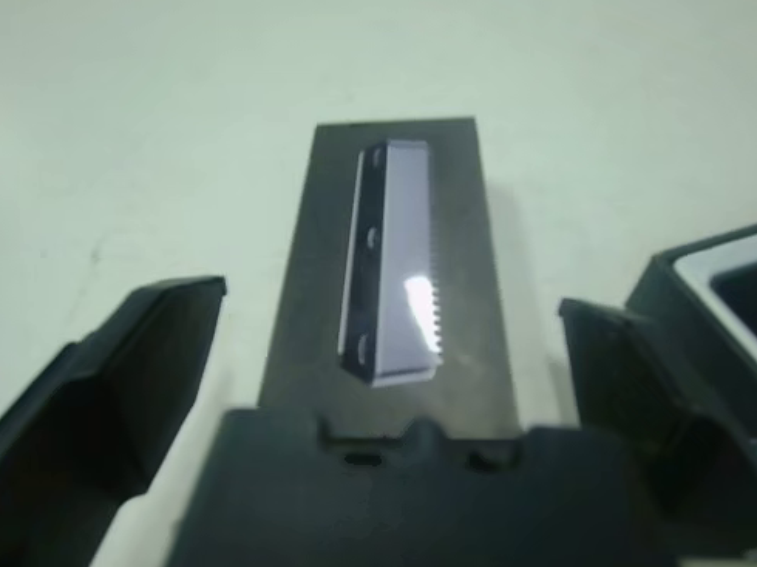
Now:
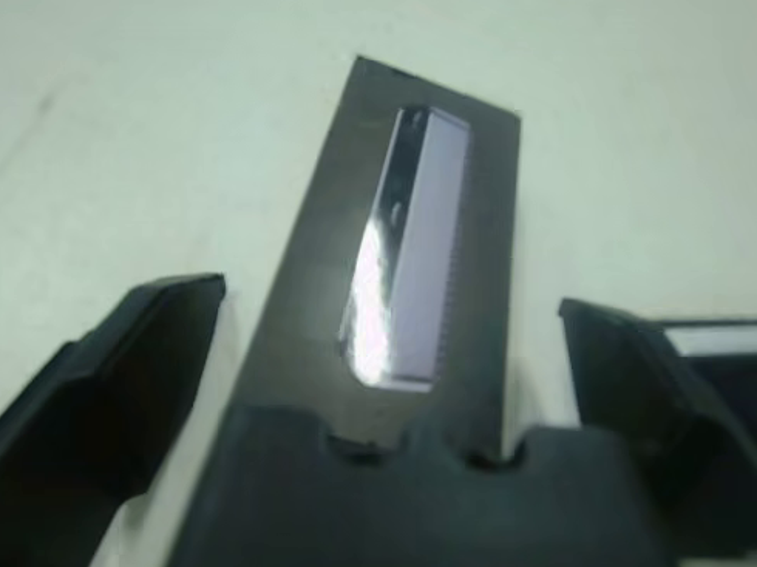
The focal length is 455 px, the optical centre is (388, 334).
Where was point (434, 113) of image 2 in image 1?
[391, 145]
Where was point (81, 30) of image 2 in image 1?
[123, 191]
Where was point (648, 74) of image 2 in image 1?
[621, 38]
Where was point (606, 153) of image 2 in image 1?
[596, 120]
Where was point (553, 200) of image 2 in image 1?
[550, 179]
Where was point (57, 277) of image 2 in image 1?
hidden
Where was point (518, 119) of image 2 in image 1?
[473, 121]
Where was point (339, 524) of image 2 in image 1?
on the gripper
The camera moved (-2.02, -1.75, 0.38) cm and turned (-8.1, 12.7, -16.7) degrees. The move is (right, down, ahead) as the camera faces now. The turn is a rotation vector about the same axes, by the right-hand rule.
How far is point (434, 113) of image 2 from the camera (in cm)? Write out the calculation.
In image 1: (391, 145)
Lens distortion: small
With the camera's turn undone = (391, 145) rotated by (8.1, -12.7, 16.7) degrees = (356, 57)
Shift in x = 356 - 434 = -78 px
Pixels from centre = 356 - 388 = -32 px
Depth = (focal length * move right - pixels from centre * move ahead) / shift = (455 * (-2.02) - (-32) * 0.38) / (-78) = (-919.1 - (-12.16)) / (-78) = -906.94 / (-78) = 11.6 cm
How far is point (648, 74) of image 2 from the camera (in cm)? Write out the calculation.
In image 1: (621, 38)
Lens distortion: small
With the camera's turn undone = (621, 38) rotated by (8.1, -12.7, 16.7) degrees = (601, 44)
Shift in x = 601 - 648 = -47 px
Pixels from centre = 601 - 388 = 213 px
Depth = (focal length * move right - pixels from centre * move ahead) / shift = (455 * (-2.02) - 213 * 0.38) / (-47) = (-919.1 - 80.94) / (-47) = -1000.04 / (-47) = 21.3 cm
